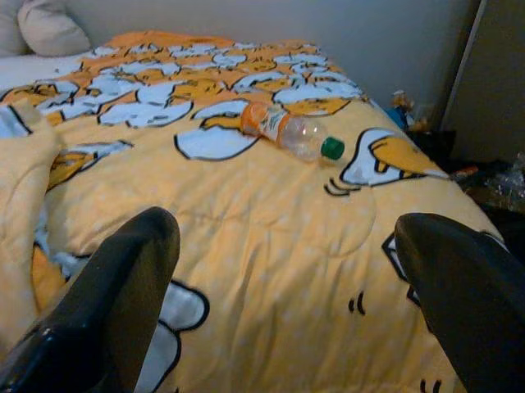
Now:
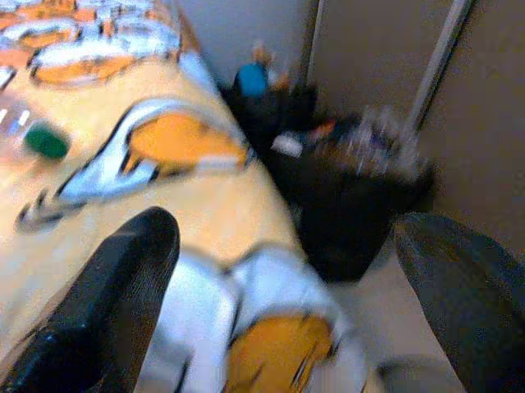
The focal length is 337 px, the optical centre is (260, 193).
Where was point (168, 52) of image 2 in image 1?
[362, 98]
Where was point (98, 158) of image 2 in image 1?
[354, 162]
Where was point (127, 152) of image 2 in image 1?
[376, 160]
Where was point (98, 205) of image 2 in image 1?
[369, 189]
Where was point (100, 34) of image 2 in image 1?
[306, 83]
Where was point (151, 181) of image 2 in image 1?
[400, 179]
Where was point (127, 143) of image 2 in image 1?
[372, 154]
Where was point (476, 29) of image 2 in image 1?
out of view
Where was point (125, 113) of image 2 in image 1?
[360, 136]
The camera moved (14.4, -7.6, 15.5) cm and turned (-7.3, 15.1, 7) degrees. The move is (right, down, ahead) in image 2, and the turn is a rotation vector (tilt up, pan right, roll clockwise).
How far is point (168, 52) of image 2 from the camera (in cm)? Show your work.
Same point in image 1: (362, 98)
Lens distortion: small
Without the rotation = (362, 98) rotated by (7.3, -15.1, -7) degrees = (258, 48)
Parallax in x = 258 - 168 = 90 px
Pixels from centre = 258 - 260 = -2 px
Depth = (focal length × move right - pixels from centre × move ahead) / parallax = (337 × 14.4 - (-2) × 15.5) / 90 = (4852.8 - (-31)) / 90 = 4883.8 / 90 = 54.3 cm
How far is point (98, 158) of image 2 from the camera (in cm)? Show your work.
Same point in image 1: (354, 162)
Lens distortion: small
Without the rotation = (354, 162) rotated by (7.3, -15.1, -7) degrees = (257, 114)
Parallax in x = 257 - 98 = 159 px
Pixels from centre = 257 - 260 = -3 px
Depth = (focal length × move right - pixels from centre × move ahead) / parallax = (337 × 14.4 - (-3) × 15.5) / 159 = (4852.8 - (-46.5)) / 159 = 4899.3 / 159 = 30.8 cm
